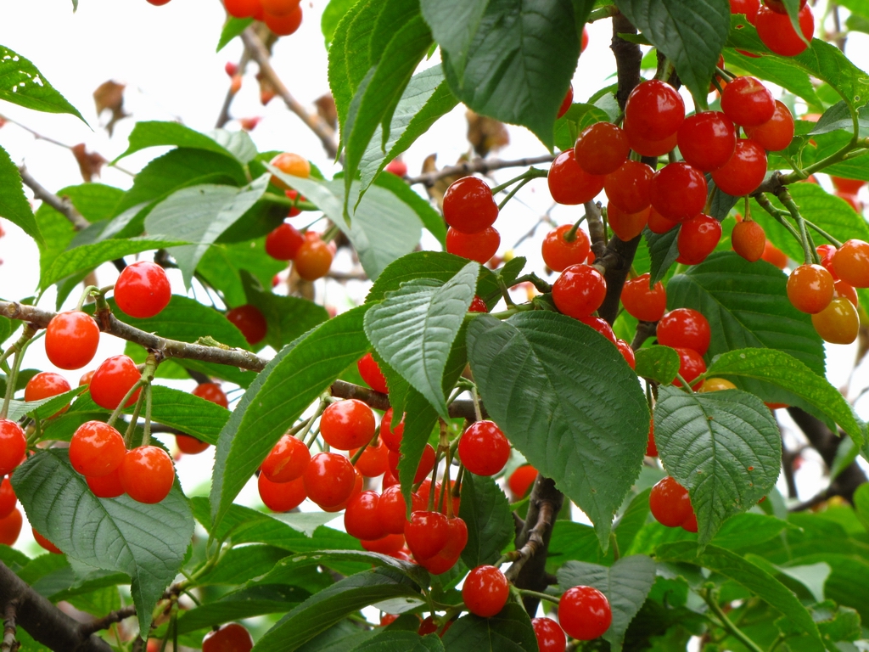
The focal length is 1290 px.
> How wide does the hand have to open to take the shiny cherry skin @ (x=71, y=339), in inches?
0.7in
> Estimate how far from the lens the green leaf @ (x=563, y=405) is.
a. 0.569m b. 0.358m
b. 0.358m
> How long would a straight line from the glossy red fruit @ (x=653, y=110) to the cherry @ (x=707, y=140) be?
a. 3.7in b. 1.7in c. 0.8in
c. 0.8in
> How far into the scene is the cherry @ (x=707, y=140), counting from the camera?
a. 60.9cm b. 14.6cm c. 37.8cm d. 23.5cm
c. 37.8cm
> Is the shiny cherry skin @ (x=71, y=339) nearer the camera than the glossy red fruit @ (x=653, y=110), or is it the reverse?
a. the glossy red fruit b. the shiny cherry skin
a. the glossy red fruit
